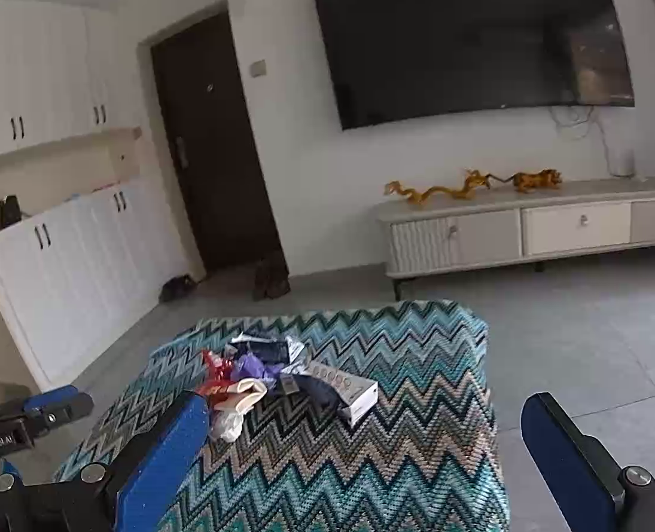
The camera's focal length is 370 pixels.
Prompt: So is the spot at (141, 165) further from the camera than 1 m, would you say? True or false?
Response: true

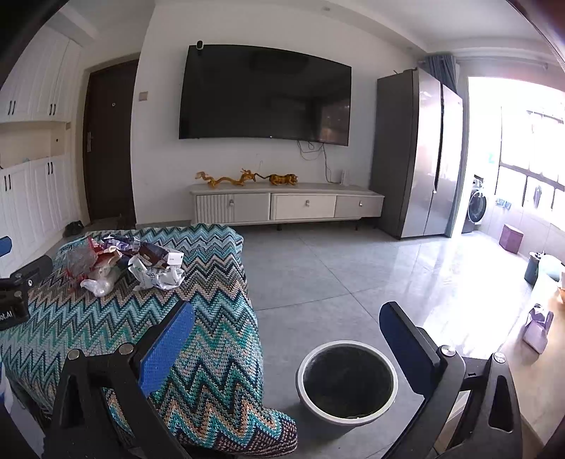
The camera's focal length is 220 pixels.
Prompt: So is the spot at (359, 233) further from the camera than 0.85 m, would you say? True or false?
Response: true

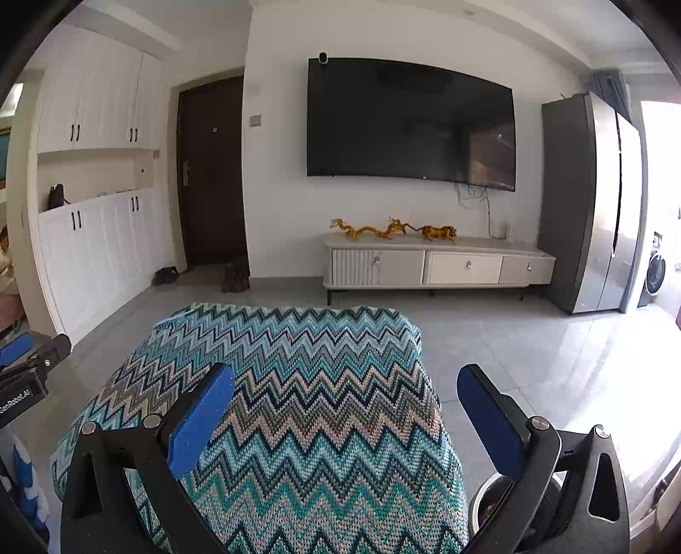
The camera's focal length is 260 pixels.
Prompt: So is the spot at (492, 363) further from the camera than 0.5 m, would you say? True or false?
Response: true

